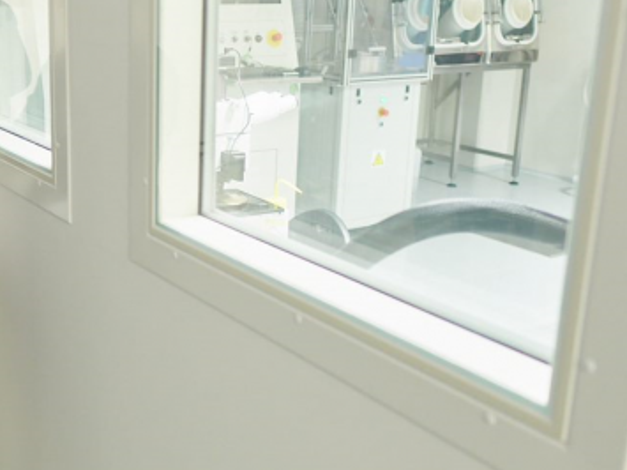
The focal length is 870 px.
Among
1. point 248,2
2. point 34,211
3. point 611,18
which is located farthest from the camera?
point 34,211

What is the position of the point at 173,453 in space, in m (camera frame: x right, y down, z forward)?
(-0.26, 0.41, 1.62)

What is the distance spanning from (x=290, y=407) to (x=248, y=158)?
0.63 metres

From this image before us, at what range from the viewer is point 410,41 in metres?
3.21

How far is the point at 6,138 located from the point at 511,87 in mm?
1327

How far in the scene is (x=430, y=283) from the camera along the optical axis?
1.26m

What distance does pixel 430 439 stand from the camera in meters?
1.10

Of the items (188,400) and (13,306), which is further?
(13,306)

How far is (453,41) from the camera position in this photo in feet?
10.8

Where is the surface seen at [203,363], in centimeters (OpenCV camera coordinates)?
(-19, 22, 150)

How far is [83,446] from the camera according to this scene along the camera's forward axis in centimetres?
195

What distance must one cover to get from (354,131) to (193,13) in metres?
1.39

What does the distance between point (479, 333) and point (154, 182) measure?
2.20 ft

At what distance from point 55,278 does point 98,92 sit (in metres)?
0.51

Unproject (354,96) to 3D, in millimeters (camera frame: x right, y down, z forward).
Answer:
(136, -484, 3081)

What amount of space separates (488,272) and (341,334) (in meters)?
0.24

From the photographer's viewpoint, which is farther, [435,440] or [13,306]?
[13,306]

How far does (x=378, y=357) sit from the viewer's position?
1.13 m

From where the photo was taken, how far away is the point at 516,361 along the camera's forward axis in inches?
42.2

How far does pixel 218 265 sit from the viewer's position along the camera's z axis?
1.41 meters

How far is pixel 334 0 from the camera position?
2690 millimetres

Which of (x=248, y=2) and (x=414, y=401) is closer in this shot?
(x=414, y=401)

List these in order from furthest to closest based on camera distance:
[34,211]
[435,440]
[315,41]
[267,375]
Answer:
[315,41] → [34,211] → [267,375] → [435,440]
